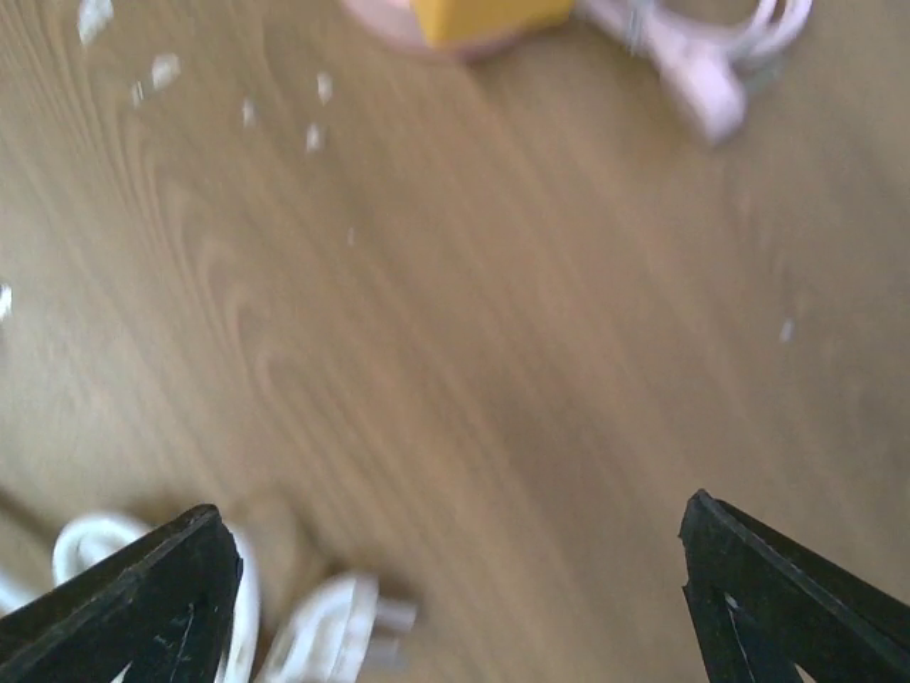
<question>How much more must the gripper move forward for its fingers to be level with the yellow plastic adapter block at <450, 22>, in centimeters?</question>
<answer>About 15.3 centimeters along the axis.</answer>
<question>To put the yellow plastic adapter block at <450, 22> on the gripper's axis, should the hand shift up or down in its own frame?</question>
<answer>It's up in the gripper's frame.</answer>
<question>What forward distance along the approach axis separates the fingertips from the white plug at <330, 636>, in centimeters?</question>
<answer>Around 5.0 centimeters forward.</answer>
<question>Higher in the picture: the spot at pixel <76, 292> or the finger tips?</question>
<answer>The spot at pixel <76, 292> is higher in the picture.</answer>
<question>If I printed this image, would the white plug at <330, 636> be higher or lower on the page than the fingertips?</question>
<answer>The white plug at <330, 636> is lower in the image.</answer>
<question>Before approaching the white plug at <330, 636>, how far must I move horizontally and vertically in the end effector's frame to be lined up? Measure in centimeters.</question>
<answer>It's 4.2 centimeters left and 9.6 centimeters down in the gripper's frame.</answer>
